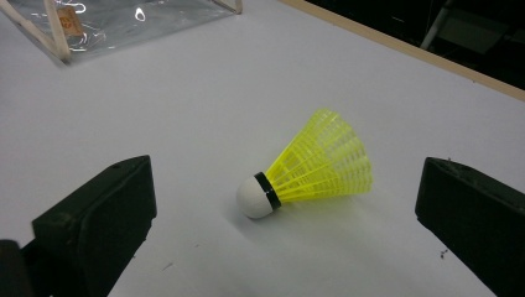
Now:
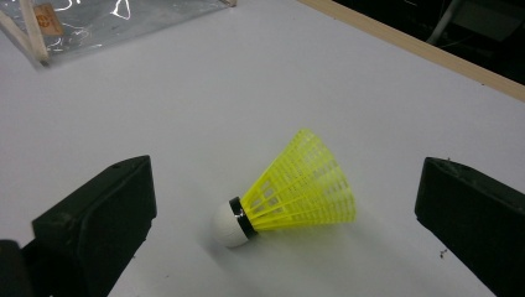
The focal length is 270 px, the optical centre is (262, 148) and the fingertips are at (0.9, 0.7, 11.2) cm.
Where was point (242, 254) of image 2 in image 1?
[264, 225]
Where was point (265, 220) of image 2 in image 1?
[289, 191]
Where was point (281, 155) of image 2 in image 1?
[301, 132]
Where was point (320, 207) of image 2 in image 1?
[339, 175]
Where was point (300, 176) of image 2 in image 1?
[321, 147]
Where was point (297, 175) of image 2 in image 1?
[318, 146]
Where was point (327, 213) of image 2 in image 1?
[346, 181]
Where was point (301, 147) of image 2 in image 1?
[320, 123]
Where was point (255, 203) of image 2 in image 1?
[279, 175]
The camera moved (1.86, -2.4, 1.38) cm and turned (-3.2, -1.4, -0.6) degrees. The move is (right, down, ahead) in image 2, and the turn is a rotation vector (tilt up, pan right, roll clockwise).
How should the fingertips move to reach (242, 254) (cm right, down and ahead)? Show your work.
In image 1: (264, 225)
Lens distortion: small
Without the rotation = (264, 225) rotated by (3.2, 1.4, 0.6) degrees = (270, 209)
Disparity in y = 209 - 254 = -45 px
Pixels from centre = 209 - 148 = 61 px
Depth = (focal length * move down - pixels from centre * move ahead) / disparity = (270 * (-2.4) - 61 * 1.38) / (-45) = (-648 - 84.18) / (-45) = -732.18 / (-45) = 16.3 cm
Right of the camera = (x - centre x) * depth / focal length = (242 - 262) * 16.3 / 270 = -1.2 cm
Down from the camera = (y - centre y) * depth / focal length = (254 - 148) * 16.3 / 270 = 6.4 cm
Offset = (right, down, depth) - fingertips = (-1.2, 6.4, 16.3) - (0.9, 0.7, 11.2) = (-2.1, 5.7, 5.1) cm
Between the fingers? no
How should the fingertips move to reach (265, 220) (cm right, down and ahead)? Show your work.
In image 1: (289, 191)
Lens distortion: small
Without the rotation = (289, 191) rotated by (3.2, 1.4, 0.6) degrees = (295, 176)
Disparity in y = 176 - 220 = -44 px
Pixels from centre = 176 - 148 = 28 px
Depth = (focal length * move down - pixels from centre * move ahead) / disparity = (270 * (-2.4) - 28 * 1.38) / (-44) = (-648 - 38.64) / (-44) = -686.64 / (-44) = 15.6 cm
Right of the camera = (x - centre x) * depth / focal length = (265 - 262) * 15.6 / 270 = 0.2 cm
Down from the camera = (y - centre y) * depth / focal length = (220 - 148) * 15.6 / 270 = 4.2 cm
Offset = (right, down, depth) - fingertips = (0.2, 4.2, 15.6) - (0.9, 0.7, 11.2) = (-0.7, 3.5, 4.4) cm
Between the fingers? no
